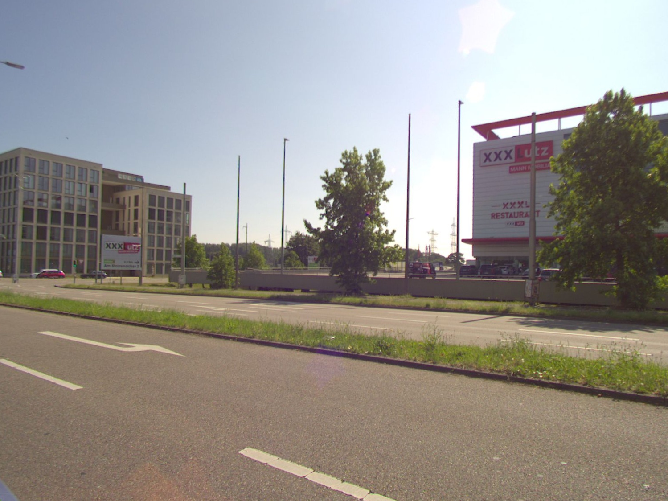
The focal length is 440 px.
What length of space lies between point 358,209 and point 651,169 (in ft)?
52.5

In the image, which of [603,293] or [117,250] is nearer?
[603,293]

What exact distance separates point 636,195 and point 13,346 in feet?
75.5

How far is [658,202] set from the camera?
64.9 feet

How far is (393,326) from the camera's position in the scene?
13.3 m

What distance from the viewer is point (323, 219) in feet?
104

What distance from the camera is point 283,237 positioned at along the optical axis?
42840mm

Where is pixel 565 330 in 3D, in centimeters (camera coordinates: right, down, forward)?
(687, 229, 1317)

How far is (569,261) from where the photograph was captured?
21.0 m

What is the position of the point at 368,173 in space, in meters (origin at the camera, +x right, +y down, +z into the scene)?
(2.46, -5.31, 31.62)

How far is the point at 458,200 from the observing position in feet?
107

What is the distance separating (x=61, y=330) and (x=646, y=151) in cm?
2389

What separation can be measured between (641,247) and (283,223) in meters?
29.9

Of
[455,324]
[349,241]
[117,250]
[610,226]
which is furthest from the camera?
[117,250]

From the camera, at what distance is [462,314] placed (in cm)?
1943

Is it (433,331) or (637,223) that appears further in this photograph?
(637,223)

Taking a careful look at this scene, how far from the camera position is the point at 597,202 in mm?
21739

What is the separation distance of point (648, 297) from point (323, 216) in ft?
63.1

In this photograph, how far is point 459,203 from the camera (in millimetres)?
32650

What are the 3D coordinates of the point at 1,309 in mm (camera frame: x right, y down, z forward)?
(-12645, 2170, 16918)

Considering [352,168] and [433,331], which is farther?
[352,168]

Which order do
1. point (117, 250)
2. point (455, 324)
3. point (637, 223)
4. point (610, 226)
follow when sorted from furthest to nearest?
point (117, 250) → point (610, 226) → point (637, 223) → point (455, 324)

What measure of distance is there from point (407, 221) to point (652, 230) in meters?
12.5
